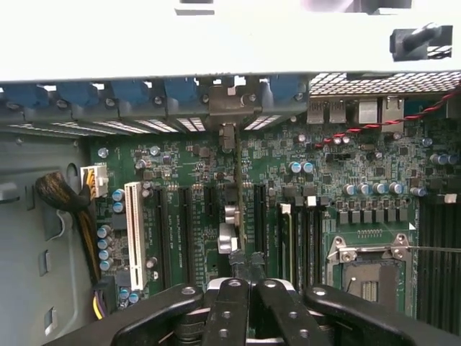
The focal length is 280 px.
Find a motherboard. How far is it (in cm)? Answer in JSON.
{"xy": [314, 200], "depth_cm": 22.1}
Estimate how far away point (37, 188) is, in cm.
16.4
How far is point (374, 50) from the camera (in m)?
0.083
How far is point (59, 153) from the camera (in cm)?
19.7
